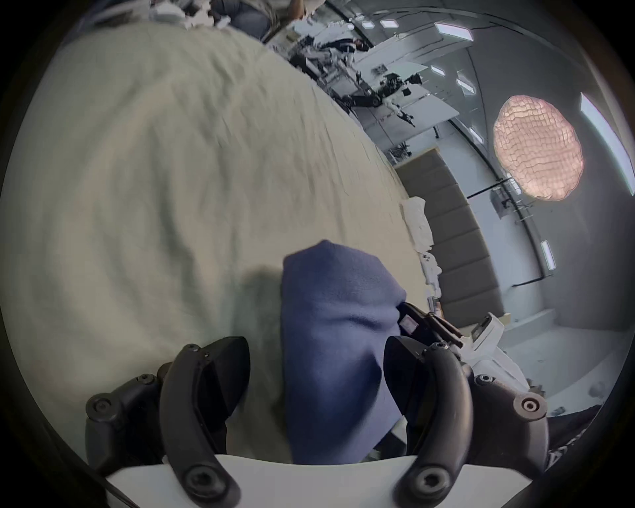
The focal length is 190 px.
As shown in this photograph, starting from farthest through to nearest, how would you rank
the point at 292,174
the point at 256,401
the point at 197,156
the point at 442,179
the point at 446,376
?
the point at 442,179 → the point at 292,174 → the point at 197,156 → the point at 256,401 → the point at 446,376

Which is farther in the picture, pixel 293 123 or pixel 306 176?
pixel 293 123

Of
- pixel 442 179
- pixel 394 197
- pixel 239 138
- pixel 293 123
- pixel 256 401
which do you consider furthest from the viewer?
pixel 442 179

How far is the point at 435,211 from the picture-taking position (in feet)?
3.108

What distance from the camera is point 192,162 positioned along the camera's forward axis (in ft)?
0.338

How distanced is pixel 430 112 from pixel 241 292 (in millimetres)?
3472

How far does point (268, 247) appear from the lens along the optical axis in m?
0.133

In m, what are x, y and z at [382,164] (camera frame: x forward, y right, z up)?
(0.804, 0.311, 0.432)

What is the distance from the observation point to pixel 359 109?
10.799 feet

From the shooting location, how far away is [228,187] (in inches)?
4.80

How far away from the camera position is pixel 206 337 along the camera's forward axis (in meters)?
0.079

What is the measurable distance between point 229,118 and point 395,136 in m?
3.175

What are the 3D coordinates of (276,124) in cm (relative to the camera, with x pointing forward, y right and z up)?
(20.9, -5.6, 17.5)

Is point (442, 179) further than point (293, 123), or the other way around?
point (442, 179)

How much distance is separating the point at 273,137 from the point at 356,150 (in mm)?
382

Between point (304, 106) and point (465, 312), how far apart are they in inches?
41.93

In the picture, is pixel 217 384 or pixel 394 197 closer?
pixel 217 384

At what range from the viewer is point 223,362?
70 mm

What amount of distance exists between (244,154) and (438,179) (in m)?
1.215

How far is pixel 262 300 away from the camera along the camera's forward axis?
0.113 m

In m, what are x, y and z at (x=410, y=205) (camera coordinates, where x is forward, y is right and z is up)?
(0.690, 0.376, 0.201)

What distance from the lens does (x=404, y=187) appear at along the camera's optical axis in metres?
1.113

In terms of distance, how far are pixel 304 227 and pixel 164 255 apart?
0.122 meters
